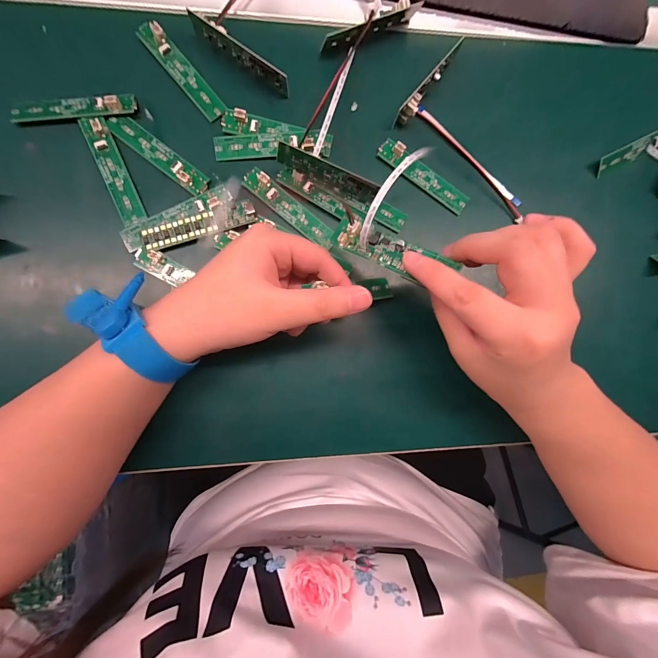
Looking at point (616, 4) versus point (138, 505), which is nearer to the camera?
point (616, 4)

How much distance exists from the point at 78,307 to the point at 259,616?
0.19m

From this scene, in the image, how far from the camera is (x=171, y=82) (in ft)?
0.77

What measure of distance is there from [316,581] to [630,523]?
23.1 centimetres

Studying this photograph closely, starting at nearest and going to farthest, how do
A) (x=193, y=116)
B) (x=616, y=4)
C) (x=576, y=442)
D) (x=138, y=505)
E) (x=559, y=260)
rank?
(x=559, y=260), (x=576, y=442), (x=193, y=116), (x=616, y=4), (x=138, y=505)

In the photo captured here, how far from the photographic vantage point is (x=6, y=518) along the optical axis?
0.16m

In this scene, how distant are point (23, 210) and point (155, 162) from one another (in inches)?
4.03

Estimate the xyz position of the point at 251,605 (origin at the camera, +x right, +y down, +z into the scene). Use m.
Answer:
(-0.041, 0.148, 0.166)

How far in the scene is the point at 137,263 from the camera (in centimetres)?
22.6

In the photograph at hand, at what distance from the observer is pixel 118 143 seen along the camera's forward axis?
9.02 inches

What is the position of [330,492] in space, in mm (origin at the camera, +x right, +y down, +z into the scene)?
(1, 156, 297)

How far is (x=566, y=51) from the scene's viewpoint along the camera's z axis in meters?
0.27

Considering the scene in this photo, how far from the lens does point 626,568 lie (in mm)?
225

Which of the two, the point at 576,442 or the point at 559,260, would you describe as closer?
the point at 559,260

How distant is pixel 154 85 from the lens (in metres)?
0.23

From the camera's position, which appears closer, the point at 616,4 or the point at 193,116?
the point at 193,116

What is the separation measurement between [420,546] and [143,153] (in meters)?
0.35

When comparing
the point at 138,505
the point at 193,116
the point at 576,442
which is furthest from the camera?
the point at 138,505

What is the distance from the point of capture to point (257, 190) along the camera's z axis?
237mm

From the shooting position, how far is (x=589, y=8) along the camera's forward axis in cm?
27.5

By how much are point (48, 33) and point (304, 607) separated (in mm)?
422

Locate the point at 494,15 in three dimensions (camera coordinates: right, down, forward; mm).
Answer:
(142, -269, 267)

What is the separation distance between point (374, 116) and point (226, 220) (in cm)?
15.0
